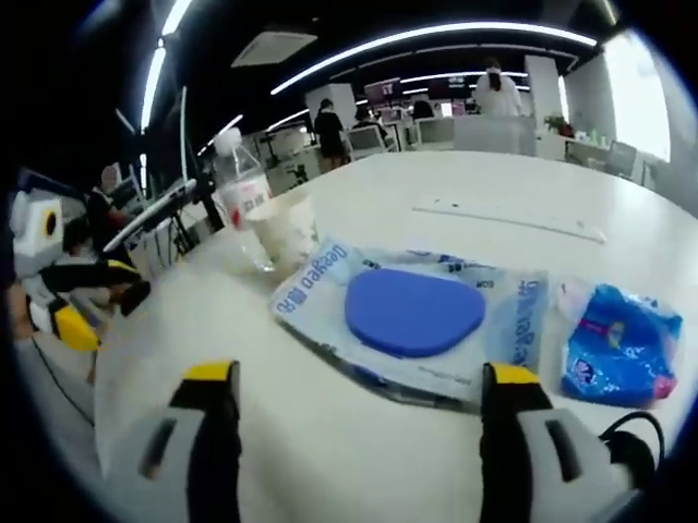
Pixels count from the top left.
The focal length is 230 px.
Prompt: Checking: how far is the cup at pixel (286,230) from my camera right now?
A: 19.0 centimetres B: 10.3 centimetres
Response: A

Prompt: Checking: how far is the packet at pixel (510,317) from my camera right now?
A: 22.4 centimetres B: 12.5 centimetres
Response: B

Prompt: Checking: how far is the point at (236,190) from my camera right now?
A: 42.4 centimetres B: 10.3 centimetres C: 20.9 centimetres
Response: C

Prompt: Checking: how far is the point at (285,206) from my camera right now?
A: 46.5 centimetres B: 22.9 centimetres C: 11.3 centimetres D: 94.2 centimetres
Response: B

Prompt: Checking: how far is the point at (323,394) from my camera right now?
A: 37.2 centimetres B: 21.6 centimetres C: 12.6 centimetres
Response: C

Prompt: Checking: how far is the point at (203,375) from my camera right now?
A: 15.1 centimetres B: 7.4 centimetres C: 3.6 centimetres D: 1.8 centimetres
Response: B

